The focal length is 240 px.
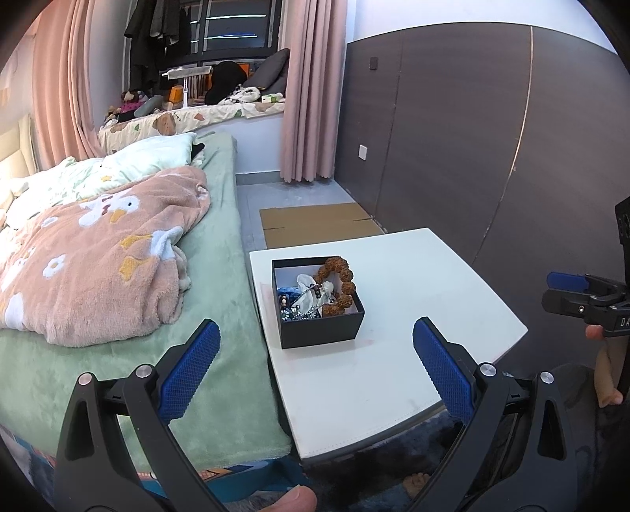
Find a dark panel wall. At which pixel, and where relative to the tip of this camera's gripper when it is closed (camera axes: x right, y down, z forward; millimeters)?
(491,138), offset (632, -445, 494)

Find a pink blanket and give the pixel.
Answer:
(98,252)

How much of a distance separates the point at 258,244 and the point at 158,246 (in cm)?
89.5

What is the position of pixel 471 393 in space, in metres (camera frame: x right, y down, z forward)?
(0.050, 0.045, 0.056)

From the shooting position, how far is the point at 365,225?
1.476 meters

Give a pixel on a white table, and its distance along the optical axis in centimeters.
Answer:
(414, 299), 39.6 centimeters

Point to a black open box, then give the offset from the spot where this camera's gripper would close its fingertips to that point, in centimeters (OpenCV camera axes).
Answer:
[321,329], offset (0.8, 6.1, 16.3)

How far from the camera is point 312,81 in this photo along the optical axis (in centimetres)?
138.6

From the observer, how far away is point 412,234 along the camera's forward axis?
56.6cm

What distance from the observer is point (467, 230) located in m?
0.825

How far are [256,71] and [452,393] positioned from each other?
7.836ft

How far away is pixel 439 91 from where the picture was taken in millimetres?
790

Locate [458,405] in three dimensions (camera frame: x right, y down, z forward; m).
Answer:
(0.049, 0.052, 0.059)

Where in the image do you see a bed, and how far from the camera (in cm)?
(221, 315), 34.2 cm

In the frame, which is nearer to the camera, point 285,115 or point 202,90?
point 285,115

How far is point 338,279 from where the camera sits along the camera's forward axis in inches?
14.09

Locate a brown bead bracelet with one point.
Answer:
(346, 280)

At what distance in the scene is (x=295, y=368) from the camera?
283 mm

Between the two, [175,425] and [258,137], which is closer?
[175,425]

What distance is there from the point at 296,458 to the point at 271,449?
36 millimetres

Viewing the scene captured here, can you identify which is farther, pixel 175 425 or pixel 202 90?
pixel 202 90

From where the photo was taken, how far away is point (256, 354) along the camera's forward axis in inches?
11.85

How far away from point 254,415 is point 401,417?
0.176m
